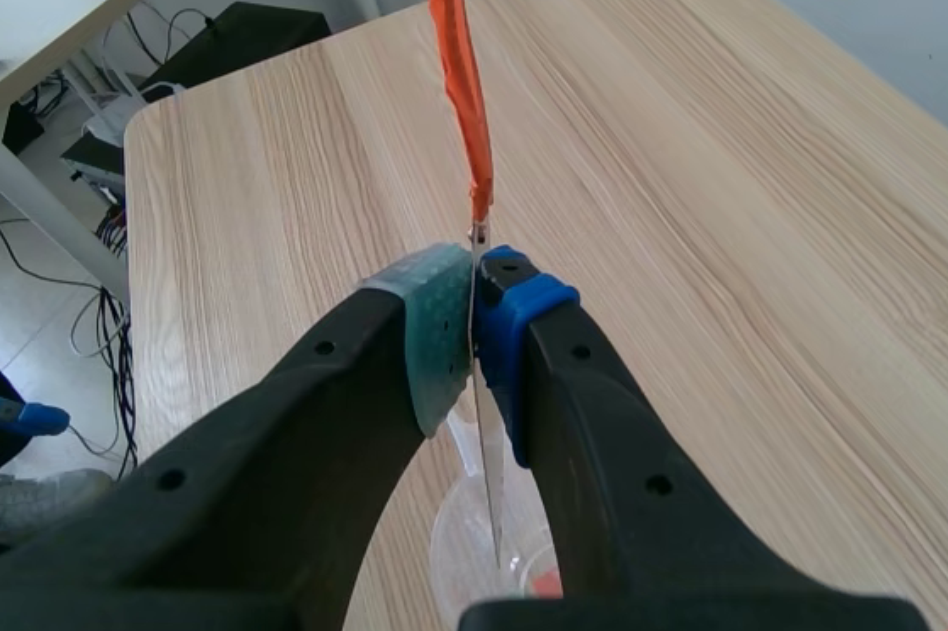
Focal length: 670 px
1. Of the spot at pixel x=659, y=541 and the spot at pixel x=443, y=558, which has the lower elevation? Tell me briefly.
The spot at pixel x=443, y=558 is lower.
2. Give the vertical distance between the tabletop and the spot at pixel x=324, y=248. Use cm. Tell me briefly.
Its height is 0.0 cm.
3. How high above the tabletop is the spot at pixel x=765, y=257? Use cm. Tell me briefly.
It's 0.0 cm up.
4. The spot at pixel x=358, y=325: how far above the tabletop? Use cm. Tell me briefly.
Its height is 29.3 cm.
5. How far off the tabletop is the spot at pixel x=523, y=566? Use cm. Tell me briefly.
Its height is 2.1 cm.
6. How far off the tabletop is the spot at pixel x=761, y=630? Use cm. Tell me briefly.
Its height is 31.5 cm.
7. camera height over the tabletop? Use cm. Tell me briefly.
It's 37.0 cm up.
